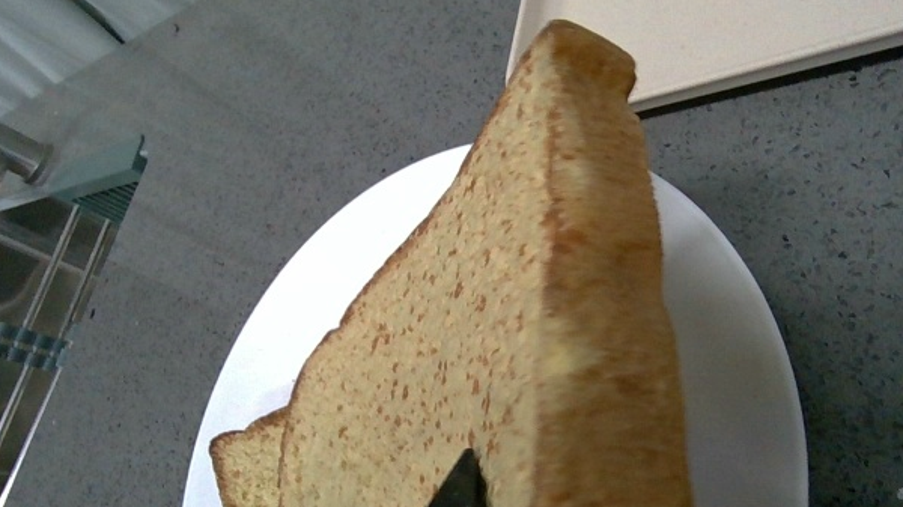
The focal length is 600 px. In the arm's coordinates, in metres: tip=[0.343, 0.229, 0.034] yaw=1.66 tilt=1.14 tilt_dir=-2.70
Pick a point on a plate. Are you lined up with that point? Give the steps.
Plate: at (747, 434)
Going straight down, the gripper lands at: (518, 466)
Offset right in the picture ≈ 0.024 m
Offset up in the picture ≈ 0.021 m
Picture right, in the arm's axes = (cos(yaw), sin(yaw)) = (cos(1.66), sin(1.66)) = (-0.089, 0.996)
Picture up, in the arm's axes = (-sin(yaw), cos(yaw)) = (-0.996, -0.089)
Move = offset right * picture right + offset up * picture up = 0.024 * (-0.089, 0.996) + 0.021 * (-0.996, -0.089) = (-0.023, 0.022) m
Target = tip + move = (0.343, 0.229) + (-0.023, 0.022) = (0.320, 0.251) m
Length of the move = sqrt((-0.023)^2 + 0.022^2) = 0.032 m
Lined up (within 0.02 m)? 0.032 >= 0.02, so no
